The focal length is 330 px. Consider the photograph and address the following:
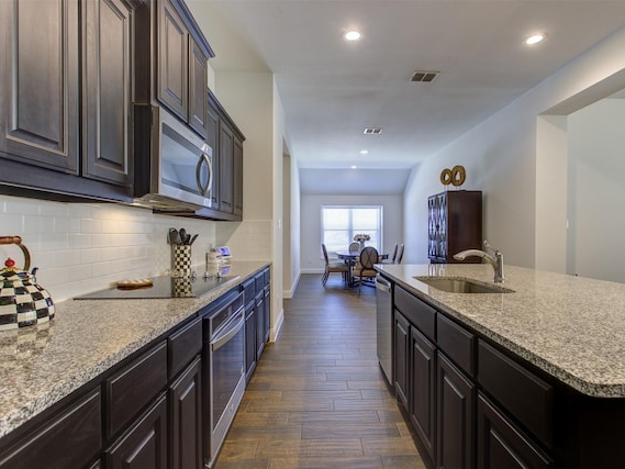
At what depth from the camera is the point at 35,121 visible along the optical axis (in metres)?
0.94

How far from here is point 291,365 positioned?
2877 mm

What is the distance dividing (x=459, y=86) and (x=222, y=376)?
384 cm

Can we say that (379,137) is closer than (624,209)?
No

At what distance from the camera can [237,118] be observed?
3612 millimetres

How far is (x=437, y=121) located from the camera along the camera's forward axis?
16.3 ft

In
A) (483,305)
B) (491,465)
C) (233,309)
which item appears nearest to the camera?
(491,465)

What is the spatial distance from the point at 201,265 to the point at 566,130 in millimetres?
4246

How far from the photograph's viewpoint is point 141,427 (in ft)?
3.22

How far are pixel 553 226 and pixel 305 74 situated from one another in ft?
10.7

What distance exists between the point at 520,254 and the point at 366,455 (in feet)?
10.9

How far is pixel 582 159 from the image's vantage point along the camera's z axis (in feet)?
13.8

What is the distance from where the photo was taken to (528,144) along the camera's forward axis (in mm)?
3829

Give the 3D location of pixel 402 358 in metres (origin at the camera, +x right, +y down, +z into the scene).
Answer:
(0.56, 0.77, 2.01)

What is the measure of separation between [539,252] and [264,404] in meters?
3.39

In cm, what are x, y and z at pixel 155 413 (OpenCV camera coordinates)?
(-50, 57, 107)

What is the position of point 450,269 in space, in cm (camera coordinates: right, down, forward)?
(108, 27, 251)

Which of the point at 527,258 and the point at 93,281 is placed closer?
the point at 93,281

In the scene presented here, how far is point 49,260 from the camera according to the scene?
4.67ft

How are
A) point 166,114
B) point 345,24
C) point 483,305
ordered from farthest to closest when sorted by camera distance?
point 345,24 → point 166,114 → point 483,305

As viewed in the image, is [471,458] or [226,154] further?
[226,154]

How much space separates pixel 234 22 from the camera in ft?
8.74

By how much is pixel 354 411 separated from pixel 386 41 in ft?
9.69
